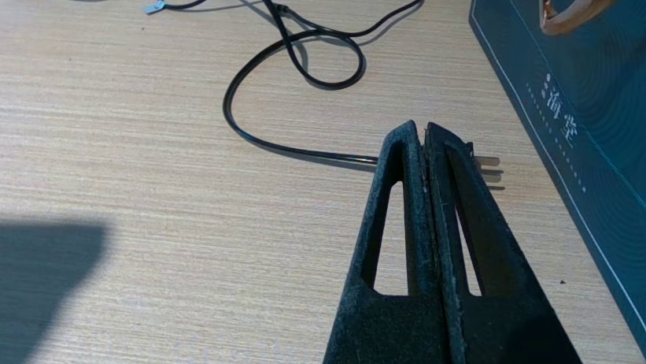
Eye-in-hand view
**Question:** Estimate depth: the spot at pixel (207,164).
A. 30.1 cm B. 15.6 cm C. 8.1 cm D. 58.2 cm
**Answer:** A. 30.1 cm

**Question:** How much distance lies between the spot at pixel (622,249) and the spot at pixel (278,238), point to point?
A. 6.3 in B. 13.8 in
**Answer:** A. 6.3 in

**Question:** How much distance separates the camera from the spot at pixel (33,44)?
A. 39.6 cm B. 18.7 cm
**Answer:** A. 39.6 cm

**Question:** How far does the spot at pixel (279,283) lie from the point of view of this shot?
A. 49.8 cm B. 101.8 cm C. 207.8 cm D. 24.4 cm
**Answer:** D. 24.4 cm

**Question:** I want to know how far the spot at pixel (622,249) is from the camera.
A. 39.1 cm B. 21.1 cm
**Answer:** B. 21.1 cm

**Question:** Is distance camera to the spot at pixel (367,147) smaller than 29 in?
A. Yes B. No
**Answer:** A. Yes

